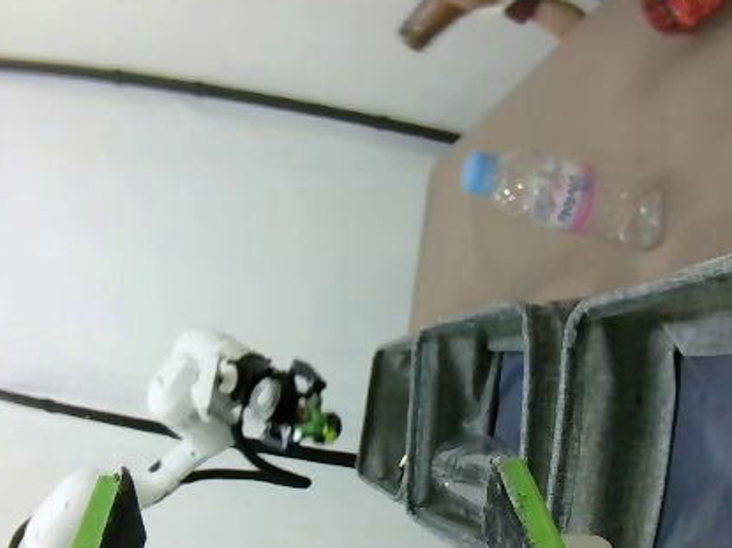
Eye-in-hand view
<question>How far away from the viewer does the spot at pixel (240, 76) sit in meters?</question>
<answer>1.64 m</answer>
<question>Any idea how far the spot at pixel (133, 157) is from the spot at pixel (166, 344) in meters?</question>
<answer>0.50 m</answer>
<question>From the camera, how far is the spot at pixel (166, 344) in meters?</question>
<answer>1.49 m</answer>
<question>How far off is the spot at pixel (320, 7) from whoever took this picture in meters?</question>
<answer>1.45 m</answer>
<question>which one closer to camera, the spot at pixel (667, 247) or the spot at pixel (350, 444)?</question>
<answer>the spot at pixel (667, 247)</answer>
